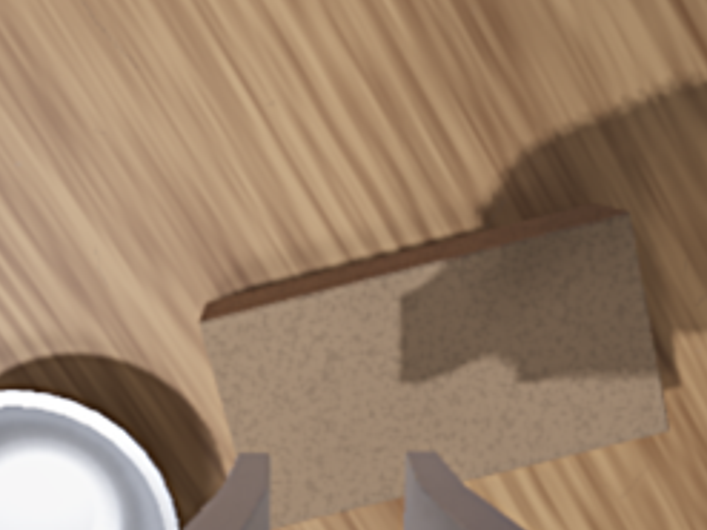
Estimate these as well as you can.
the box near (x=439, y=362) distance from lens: 23.1 centimeters
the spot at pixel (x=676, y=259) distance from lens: 26.0 centimeters
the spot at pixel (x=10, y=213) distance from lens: 24.3 centimeters
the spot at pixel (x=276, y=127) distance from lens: 24.5 centimeters
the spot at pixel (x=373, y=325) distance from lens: 22.8 centimeters
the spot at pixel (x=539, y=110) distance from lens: 25.1 centimeters
